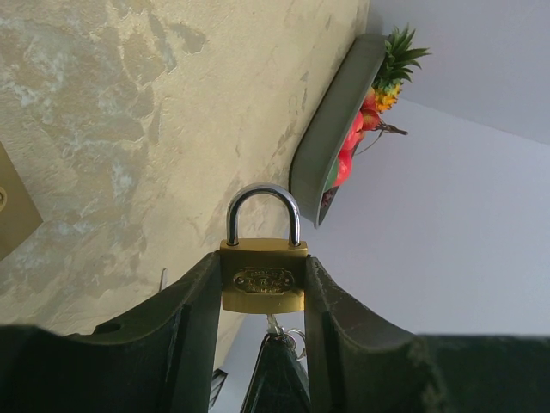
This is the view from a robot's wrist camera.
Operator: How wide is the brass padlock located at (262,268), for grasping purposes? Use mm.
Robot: Looks like 36 millimeters.
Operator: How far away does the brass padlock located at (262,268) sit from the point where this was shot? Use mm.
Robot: The camera is 141 millimeters from the brass padlock located at (262,268).
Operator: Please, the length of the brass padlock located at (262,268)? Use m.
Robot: Probably 0.057 meters.
